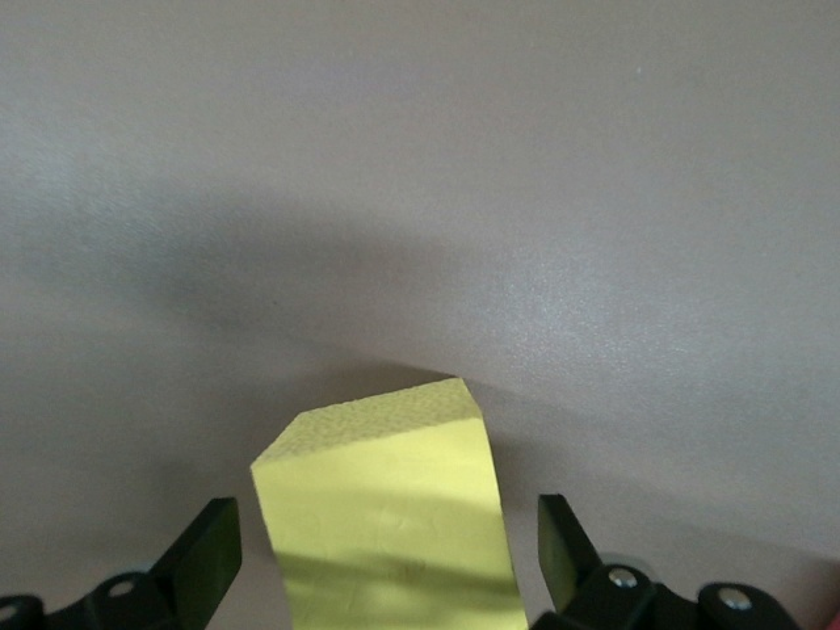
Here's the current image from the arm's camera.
The sideways and vertical offset from the gripper's axis to the yellow block at (377, 491) is 1 mm to the left and 21 mm up.
The distance from the camera to the yellow block at (377, 491) is 126 mm.
